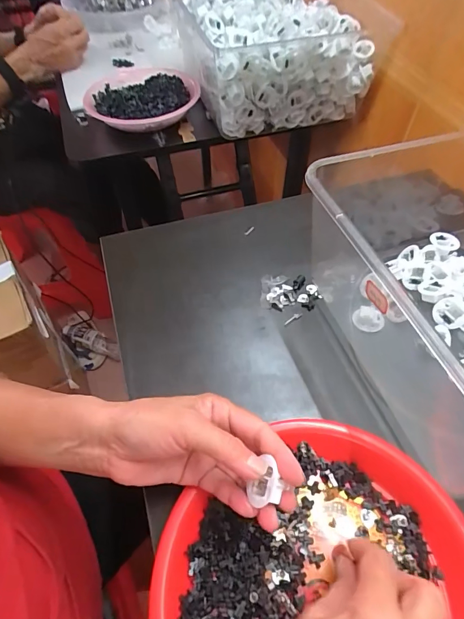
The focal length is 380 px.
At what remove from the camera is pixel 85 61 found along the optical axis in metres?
0.74

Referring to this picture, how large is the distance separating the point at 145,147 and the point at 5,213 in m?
0.47

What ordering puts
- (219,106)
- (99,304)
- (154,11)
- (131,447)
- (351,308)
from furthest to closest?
(99,304) → (154,11) → (219,106) → (351,308) → (131,447)

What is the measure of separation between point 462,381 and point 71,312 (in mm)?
1211

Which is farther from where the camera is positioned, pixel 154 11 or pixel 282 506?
pixel 154 11

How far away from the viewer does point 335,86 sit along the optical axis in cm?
62.1

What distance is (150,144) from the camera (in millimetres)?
628

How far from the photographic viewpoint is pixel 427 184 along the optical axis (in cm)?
55.8

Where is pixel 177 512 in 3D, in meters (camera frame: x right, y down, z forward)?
(-0.041, 0.154, 0.288)

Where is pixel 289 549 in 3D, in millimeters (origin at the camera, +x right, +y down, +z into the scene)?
(43, 182, 287)

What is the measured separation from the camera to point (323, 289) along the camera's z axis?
0.45 meters

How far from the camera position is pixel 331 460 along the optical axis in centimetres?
32.6

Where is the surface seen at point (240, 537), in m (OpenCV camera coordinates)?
(0.007, 0.175, 0.291)

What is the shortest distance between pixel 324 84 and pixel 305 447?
56.6cm

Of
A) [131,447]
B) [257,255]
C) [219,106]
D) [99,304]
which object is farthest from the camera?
[99,304]

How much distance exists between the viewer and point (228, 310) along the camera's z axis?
1.415ft

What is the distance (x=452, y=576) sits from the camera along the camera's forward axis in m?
0.28

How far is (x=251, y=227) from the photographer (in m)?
0.51

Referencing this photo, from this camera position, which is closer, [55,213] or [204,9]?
[204,9]

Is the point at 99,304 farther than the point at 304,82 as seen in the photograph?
Yes

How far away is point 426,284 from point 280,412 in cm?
23.1

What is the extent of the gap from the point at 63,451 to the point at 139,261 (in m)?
0.26

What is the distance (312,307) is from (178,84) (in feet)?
1.60
